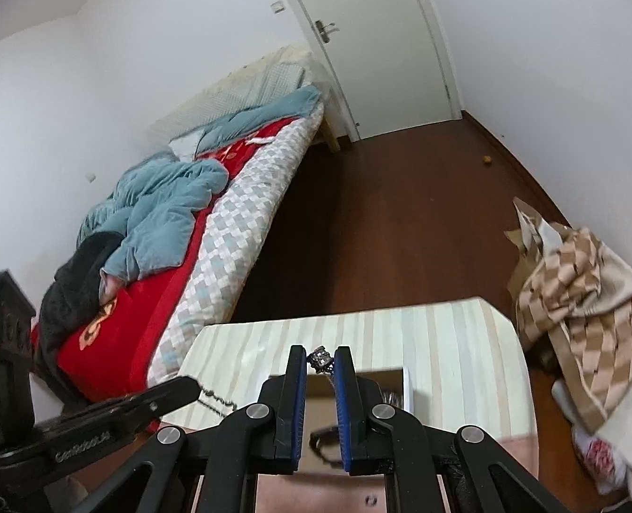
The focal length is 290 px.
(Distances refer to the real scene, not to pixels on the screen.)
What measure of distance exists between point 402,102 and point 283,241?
1450mm

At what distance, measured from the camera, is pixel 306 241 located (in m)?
1.451

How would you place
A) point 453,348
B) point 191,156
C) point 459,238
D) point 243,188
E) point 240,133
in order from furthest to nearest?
point 191,156 > point 240,133 > point 459,238 > point 243,188 > point 453,348

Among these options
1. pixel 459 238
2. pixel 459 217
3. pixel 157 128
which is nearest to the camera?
pixel 459 238

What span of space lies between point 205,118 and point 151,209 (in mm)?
1489

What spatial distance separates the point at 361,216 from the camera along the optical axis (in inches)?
56.81

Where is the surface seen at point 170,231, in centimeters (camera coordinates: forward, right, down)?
(76.6, -41.9, -8.0)

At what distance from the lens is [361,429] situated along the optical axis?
6.9cm

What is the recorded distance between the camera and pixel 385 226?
131.8cm

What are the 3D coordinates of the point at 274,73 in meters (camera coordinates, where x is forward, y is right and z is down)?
(1.783, -0.299, -1.327)

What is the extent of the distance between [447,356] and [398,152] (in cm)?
175.7

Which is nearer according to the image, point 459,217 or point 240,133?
point 459,217

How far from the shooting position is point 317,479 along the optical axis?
284 millimetres

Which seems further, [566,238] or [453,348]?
[566,238]

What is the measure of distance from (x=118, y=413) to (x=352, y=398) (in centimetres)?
11.8

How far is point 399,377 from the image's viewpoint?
30.4cm

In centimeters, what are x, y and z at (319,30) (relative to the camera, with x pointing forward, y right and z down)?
(161.7, 1.7, -163.3)

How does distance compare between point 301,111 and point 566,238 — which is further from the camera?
point 301,111

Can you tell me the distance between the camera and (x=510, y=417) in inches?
9.66

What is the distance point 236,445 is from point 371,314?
1.322ft

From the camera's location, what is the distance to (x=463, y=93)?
5.604 ft

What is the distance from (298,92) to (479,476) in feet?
6.612

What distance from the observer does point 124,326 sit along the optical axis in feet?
1.988
